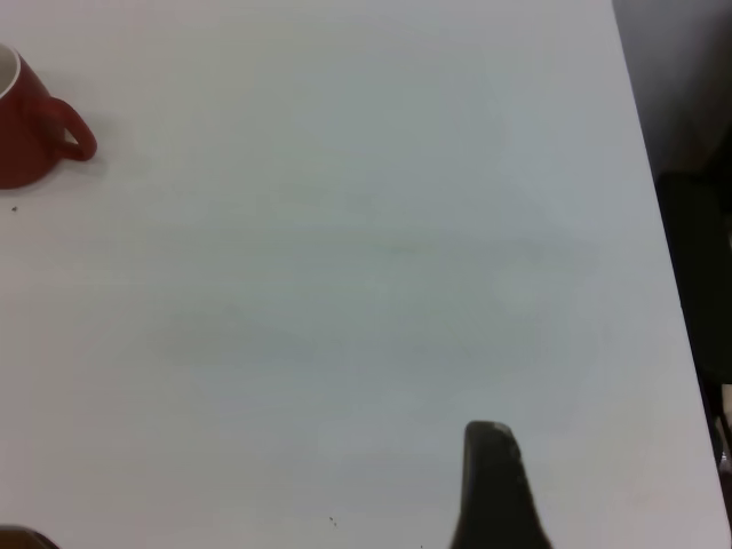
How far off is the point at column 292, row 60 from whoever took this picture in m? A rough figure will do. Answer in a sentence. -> Along the camera's viewing axis, the point at column 292, row 60 is 0.65 m out.
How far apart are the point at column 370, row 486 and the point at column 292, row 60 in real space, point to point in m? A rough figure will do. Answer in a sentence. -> Measured in 3D, the distance from the point at column 370, row 486 to the point at column 292, row 60 is 0.40 m.
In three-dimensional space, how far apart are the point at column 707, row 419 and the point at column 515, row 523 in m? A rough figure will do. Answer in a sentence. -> Taking depth into account, the point at column 707, row 419 and the point at column 515, row 523 are 0.46 m apart.
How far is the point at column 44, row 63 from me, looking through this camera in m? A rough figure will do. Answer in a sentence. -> From the look of it, the point at column 44, row 63 is 0.65 m from the camera.
